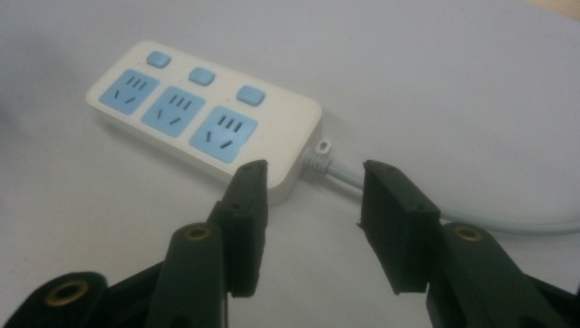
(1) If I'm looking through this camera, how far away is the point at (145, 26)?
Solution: About 0.287 m.
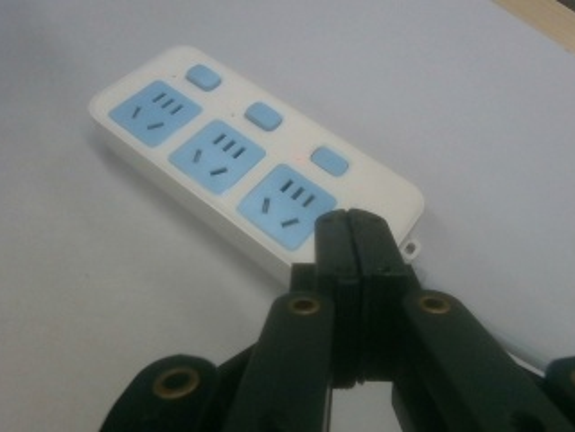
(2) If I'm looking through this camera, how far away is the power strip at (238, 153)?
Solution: About 0.189 m.
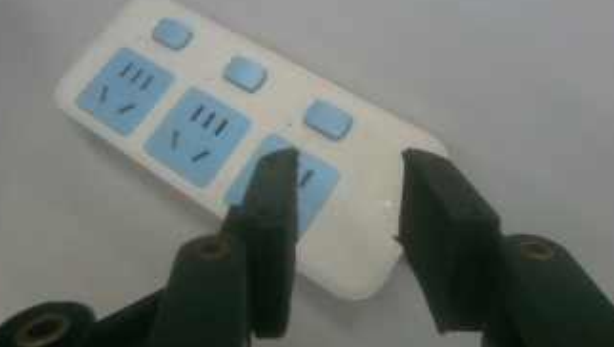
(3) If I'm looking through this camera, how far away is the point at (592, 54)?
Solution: About 0.194 m.
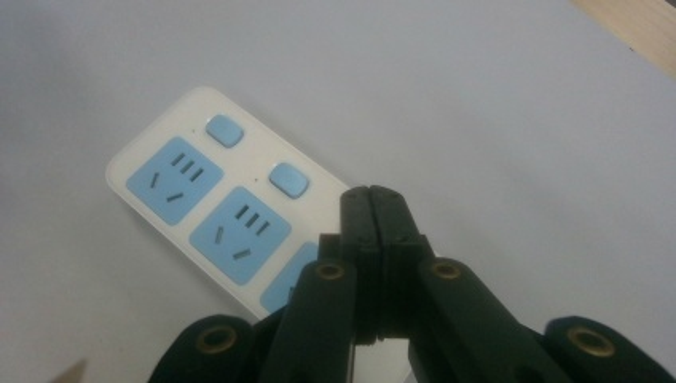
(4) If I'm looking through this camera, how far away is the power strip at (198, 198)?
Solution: About 0.160 m.
